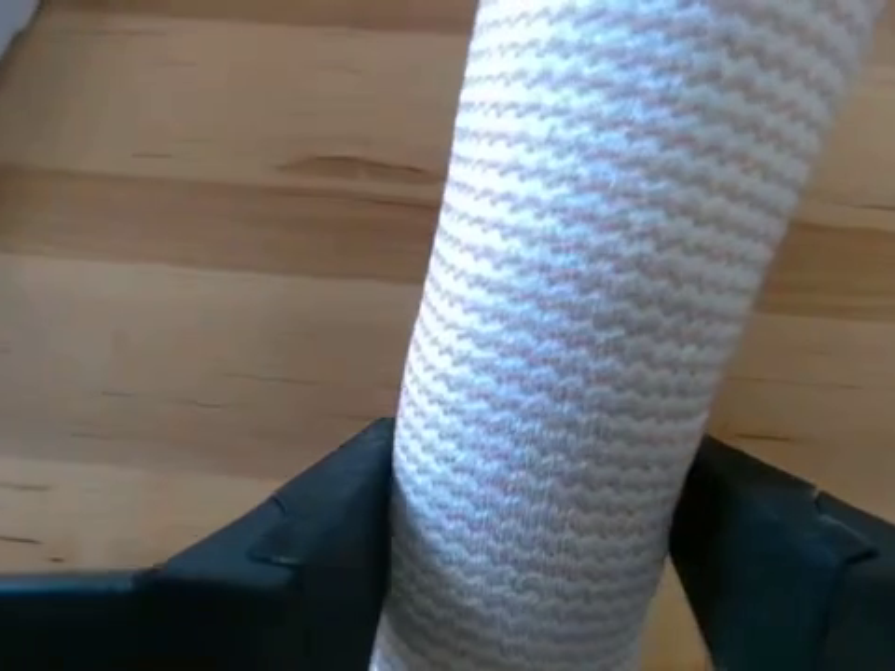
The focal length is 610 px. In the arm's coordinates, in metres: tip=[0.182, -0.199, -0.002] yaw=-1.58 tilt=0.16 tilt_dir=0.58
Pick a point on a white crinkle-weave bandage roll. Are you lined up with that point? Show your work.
White crinkle-weave bandage roll: pixel (618, 280)
Going straight down, the gripper lands at: (536, 439)
Error right in the image ~ 0.010 m
Error up in the image ~ 0.032 m
Image right, in the arm's axes = (cos(yaw), sin(yaw)) = (cos(-1.58), sin(-1.58)) = (-0.009, -1.000)
Image up, in the arm's axes = (-sin(yaw), cos(yaw)) = (1.000, -0.009)
Move = error right * image right + error up * image up = 0.010 * (-0.009, -1.000) + 0.032 * (1.000, -0.009) = (0.032, -0.010) m
Target = tip + move = (0.182, -0.199) + (0.032, -0.010) = (0.214, -0.209) m
Distance to move = sqrt(0.032**2 + (-0.010)**2) = 0.034 m
Lined up (within 0.02 m)? 0.034 >= 0.02, so no
